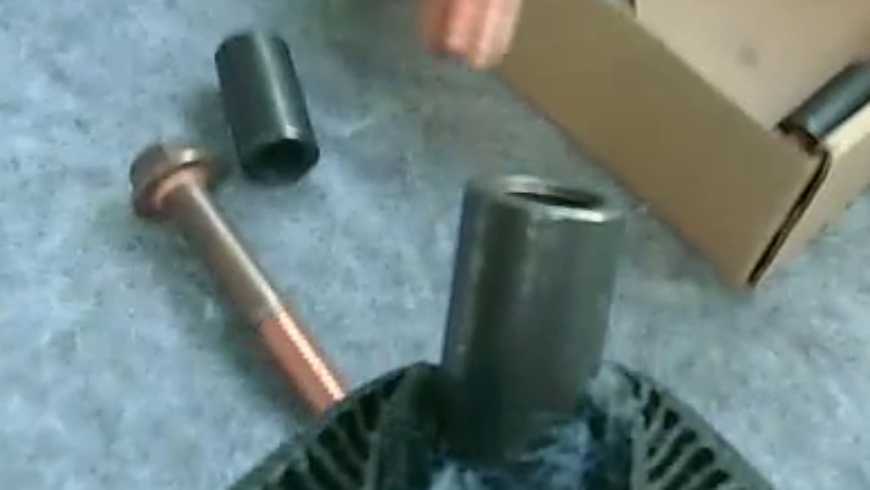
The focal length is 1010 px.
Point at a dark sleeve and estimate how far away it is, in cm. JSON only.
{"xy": [537, 296], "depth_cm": 10.1}
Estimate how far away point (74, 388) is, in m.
0.197
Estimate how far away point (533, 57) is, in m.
0.251
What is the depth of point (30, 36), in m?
0.244
